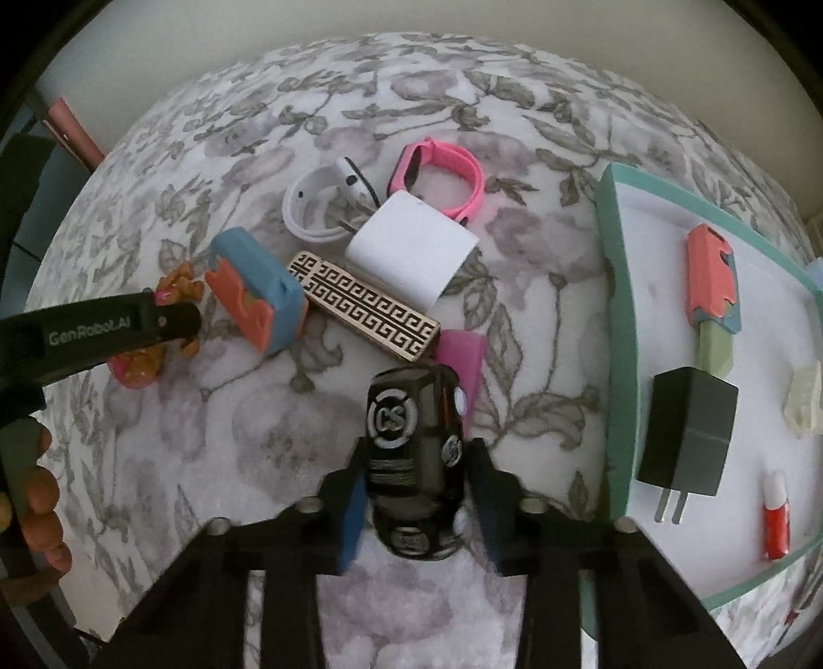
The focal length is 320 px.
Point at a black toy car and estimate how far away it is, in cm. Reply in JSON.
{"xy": [415, 472], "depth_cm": 9.1}
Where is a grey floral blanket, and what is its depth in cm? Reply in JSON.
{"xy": [238, 433], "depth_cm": 13.6}
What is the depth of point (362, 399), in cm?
13.5
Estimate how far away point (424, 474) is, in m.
0.091
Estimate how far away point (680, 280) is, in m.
0.132
